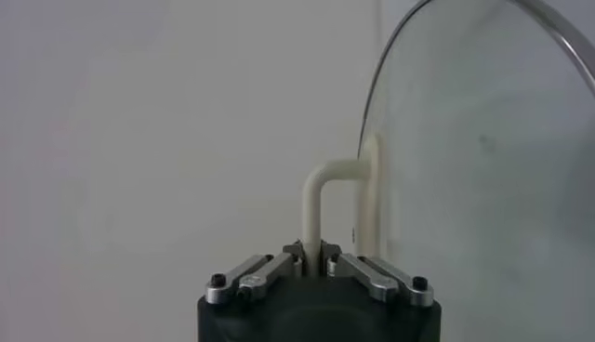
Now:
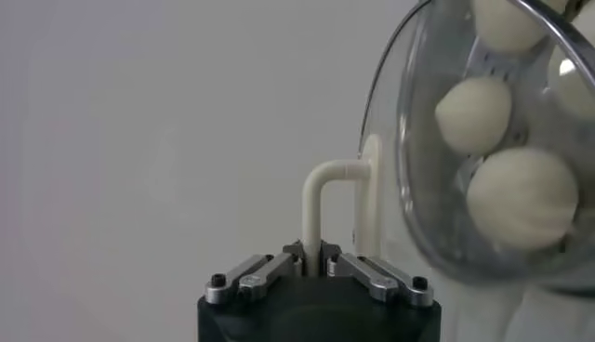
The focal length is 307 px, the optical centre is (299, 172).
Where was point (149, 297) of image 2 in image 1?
[53, 160]
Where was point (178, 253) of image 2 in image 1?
[75, 109]
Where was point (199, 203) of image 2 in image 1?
[87, 52]
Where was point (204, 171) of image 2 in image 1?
[84, 16]
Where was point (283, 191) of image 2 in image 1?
[176, 28]
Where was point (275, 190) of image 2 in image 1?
[167, 27]
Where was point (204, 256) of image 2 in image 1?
[104, 109]
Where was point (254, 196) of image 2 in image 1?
[145, 37]
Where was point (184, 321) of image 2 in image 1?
[96, 180]
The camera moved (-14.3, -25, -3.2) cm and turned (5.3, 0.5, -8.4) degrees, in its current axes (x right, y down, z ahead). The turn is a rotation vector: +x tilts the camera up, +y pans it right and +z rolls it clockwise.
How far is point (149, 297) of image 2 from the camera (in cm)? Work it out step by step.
Match in image 1: (53, 160)
Lens distortion: small
Without the rotation = (53, 160) rotated by (-5.3, -0.5, 8.4) degrees = (52, 152)
Shift in y = 152 − 297 = -145 px
Pixels from centre = 152 − 172 = -20 px
Depth = (focal length × move down − pixels from centre × move ahead) ÷ shift = (307 × (-25) − (-20) × (-3.2)) ÷ (-145) = (-7675 − 64) ÷ (-145) = -7739 ÷ (-145) = 53.4 cm
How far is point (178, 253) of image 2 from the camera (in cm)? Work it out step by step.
Match in image 1: (75, 109)
Lens distortion: small
Without the rotation = (75, 109) rotated by (-5.3, -0.5, 8.4) degrees = (85, 106)
Shift in y = 106 − 253 = -147 px
Pixels from centre = 106 − 172 = -66 px
Depth = (focal length × move down − pixels from centre × move ahead) ÷ shift = (307 × (-25) − (-66) × (-3.2)) ÷ (-147) = (-7675 − 211.2) ÷ (-147) = -7886.2 ÷ (-147) = 53.6 cm
